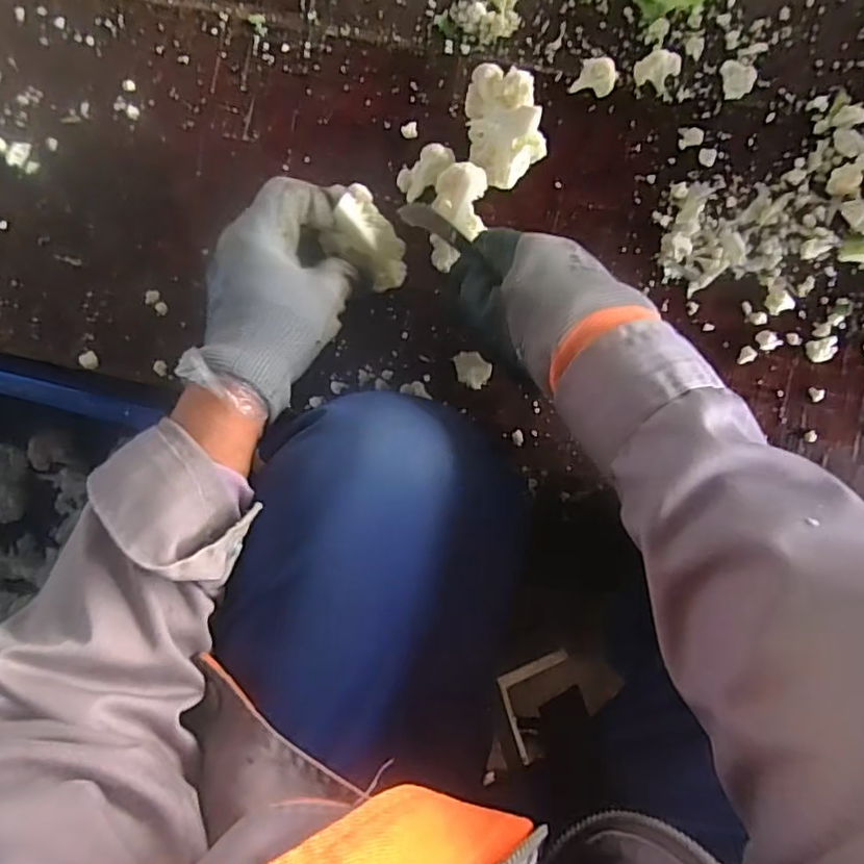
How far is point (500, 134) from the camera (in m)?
0.364
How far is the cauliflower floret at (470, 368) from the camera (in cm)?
40.4
